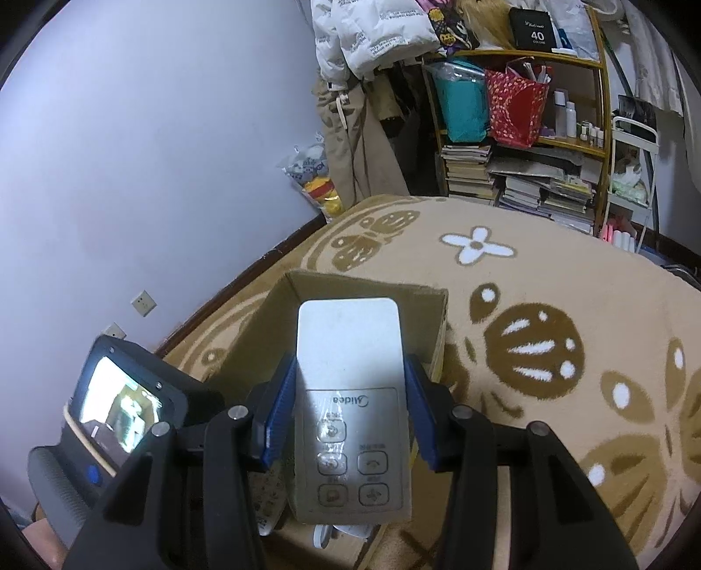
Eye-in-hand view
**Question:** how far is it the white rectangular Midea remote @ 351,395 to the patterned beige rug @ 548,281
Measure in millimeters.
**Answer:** Estimated: 299 millimeters.

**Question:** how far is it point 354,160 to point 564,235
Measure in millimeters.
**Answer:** Estimated: 884 millimeters.

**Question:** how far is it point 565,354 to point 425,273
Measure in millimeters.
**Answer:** Estimated: 199 millimeters.

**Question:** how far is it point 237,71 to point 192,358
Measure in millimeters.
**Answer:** Estimated: 1136 millimeters.

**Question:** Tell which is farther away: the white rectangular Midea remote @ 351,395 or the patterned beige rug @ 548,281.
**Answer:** The patterned beige rug is deeper.

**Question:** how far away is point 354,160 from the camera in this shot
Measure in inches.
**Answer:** About 39.8 inches.

